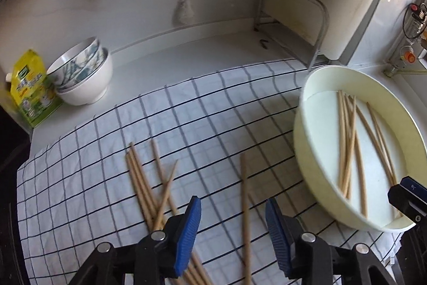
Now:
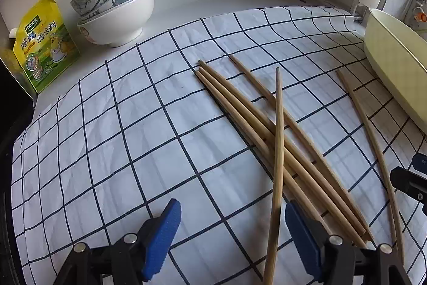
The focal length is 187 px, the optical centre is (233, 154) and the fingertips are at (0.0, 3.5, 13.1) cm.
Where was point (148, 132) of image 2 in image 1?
[96, 198]
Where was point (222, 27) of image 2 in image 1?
[155, 105]
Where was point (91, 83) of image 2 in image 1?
[67, 145]
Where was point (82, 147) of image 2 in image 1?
[62, 195]
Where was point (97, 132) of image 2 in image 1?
[71, 187]
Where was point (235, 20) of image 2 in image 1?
[167, 96]
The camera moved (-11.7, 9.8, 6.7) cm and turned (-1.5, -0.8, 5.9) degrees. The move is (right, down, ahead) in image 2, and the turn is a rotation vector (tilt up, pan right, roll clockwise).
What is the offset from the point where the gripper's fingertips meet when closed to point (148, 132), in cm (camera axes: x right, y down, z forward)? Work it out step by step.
In image 1: (96, 198)
Lens distortion: too large to triangulate
Depth ≈ 15.6 cm
Right of the camera ≈ -7.6 cm
Down from the camera ≈ -1.9 cm
From the fingertips = (right, down, depth) − fingertips = (-7.6, -1.9, 15.6) − (0.0, 3.5, 13.1) = (-7.6, -5.4, 2.5) cm
Between the fingers? no
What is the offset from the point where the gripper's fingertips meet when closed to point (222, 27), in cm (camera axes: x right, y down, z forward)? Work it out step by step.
In image 1: (155, 105)
Lens distortion: too large to triangulate
Depth ≈ 21.3 cm
Right of the camera ≈ -1.5 cm
Down from the camera ≈ -17.2 cm
From the fingertips = (right, down, depth) − fingertips = (-1.5, -17.2, 21.3) − (0.0, 3.5, 13.1) = (-1.5, -20.7, 8.2) cm
Between the fingers? no
